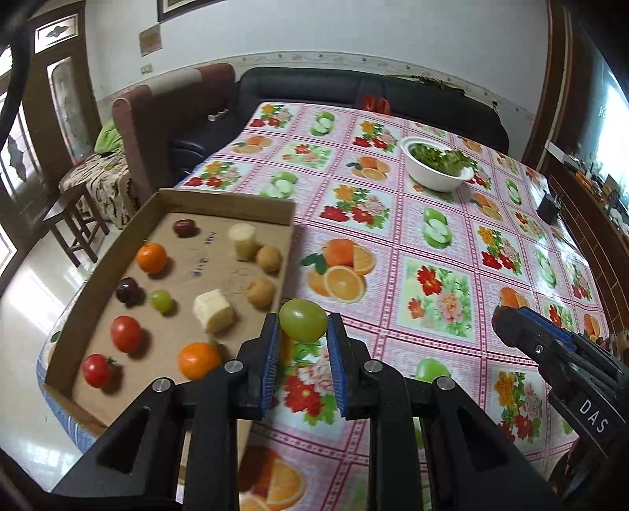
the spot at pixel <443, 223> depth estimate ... 324 millimetres
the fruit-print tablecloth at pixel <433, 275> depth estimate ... 264 millimetres
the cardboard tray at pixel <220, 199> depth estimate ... 297 millimetres
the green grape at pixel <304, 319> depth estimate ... 114 millimetres
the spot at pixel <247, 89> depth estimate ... 1308 millimetres
